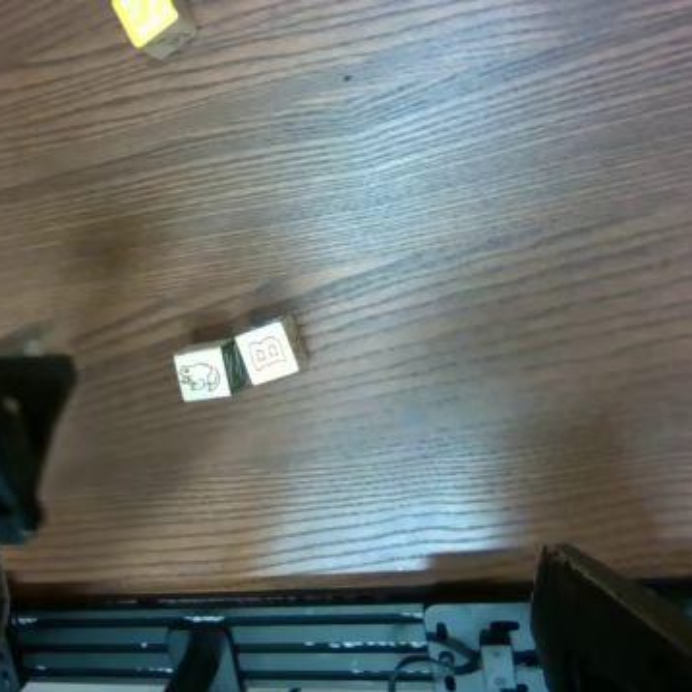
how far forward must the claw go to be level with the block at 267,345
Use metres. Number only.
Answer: 0.25
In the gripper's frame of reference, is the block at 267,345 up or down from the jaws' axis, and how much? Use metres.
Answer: down 0.08
